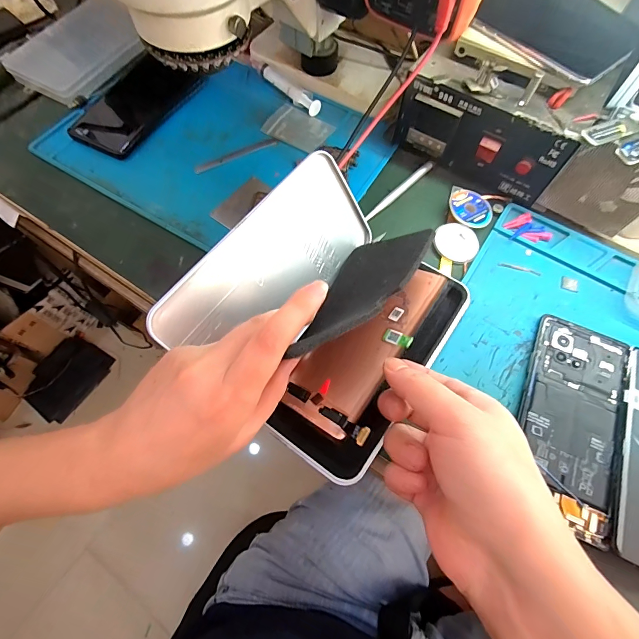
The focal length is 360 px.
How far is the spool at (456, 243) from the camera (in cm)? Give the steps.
Edge pixels: (433, 243), (479, 243)
True span across the line of sight ≈ 4.5 cm
Span in the image = 479 - 433 = 46 px
Depth = focal length × true span / span in the image = 360 × 4.5 / 46 = 35.2 cm
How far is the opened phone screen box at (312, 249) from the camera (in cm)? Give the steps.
Edge pixels: (190, 270), (378, 453)
True span across the line of sight ≈ 20.0 cm
Span in the image = √((378 - 190)² + (453 - 270)²) = 262 px
Depth = focal length × true span / span in the image = 360 × 20.0 / 262 = 27.5 cm
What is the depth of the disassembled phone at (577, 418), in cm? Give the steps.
Edge pixels: (577, 325), (577, 538)
True span across the line of sight ≈ 16.7 cm
Span in the image = 538 - 325 = 213 px
Depth = focal length × true span / span in the image = 360 × 16.7 / 213 = 28.2 cm
